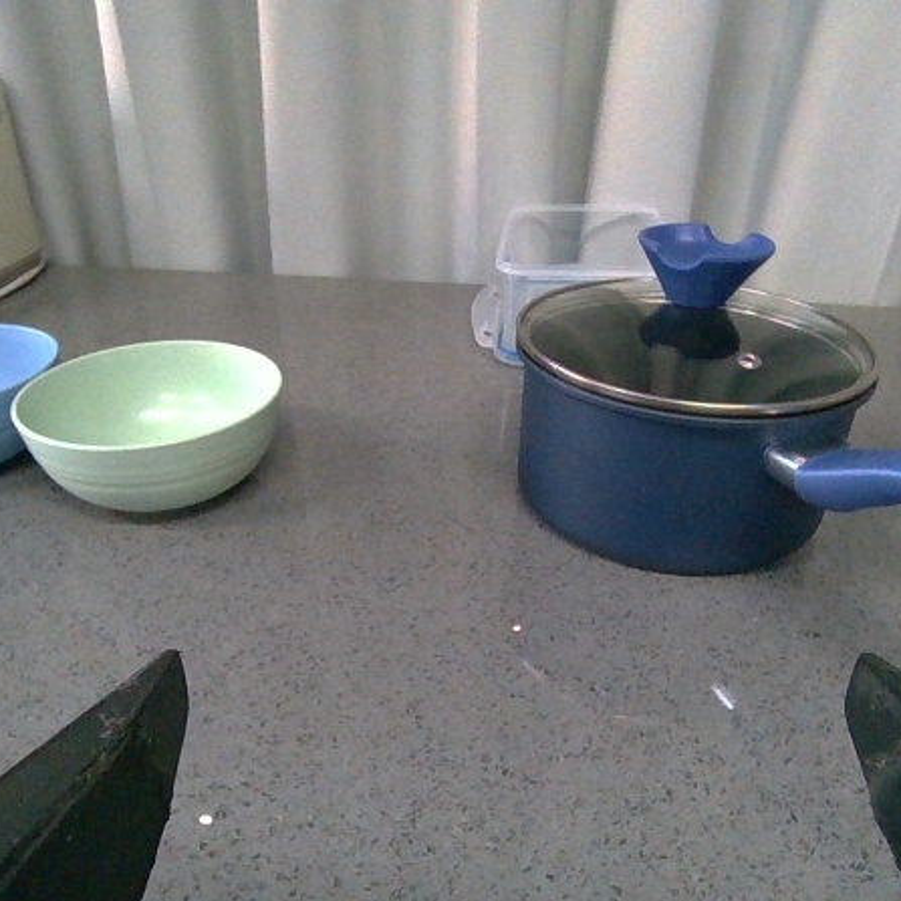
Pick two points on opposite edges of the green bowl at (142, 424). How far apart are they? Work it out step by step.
True span ≈ 12.7 cm
Opposite edges: (17, 426), (275, 426)
Span in the image = 275 - 17 = 258 px
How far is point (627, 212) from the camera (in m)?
0.712
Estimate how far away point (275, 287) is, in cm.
76.8
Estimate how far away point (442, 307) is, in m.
0.719
